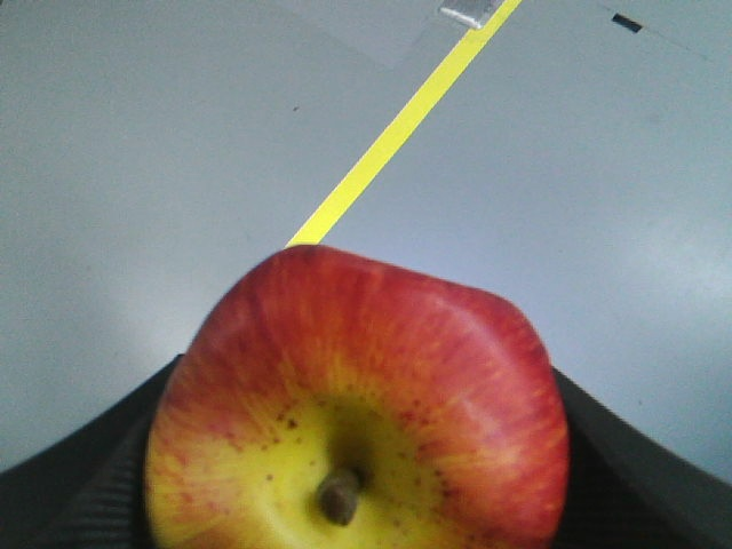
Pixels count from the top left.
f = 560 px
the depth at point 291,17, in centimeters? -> 146.3
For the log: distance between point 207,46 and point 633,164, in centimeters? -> 105.8
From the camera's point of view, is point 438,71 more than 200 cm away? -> no
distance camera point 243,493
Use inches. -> 3.1
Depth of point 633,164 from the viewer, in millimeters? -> 1170
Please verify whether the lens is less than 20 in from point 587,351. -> no
